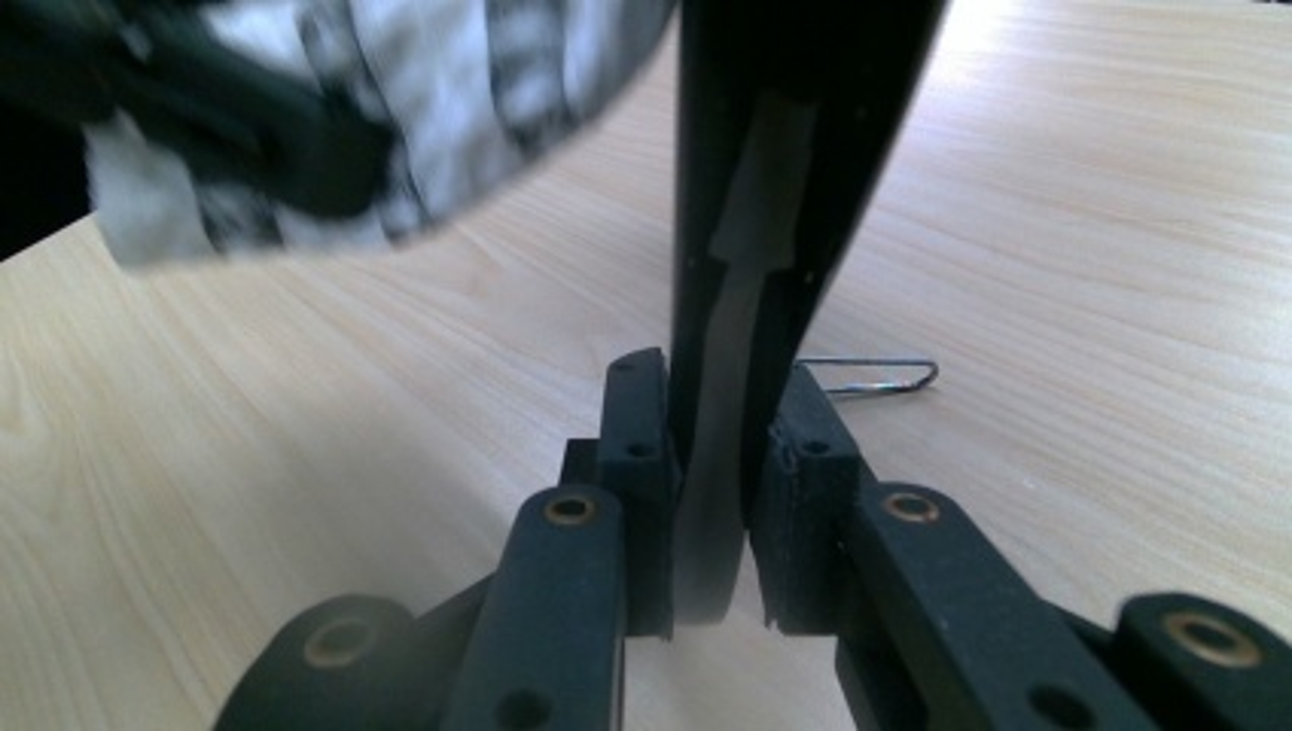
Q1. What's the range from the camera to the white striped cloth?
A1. That's 0.110 meters.

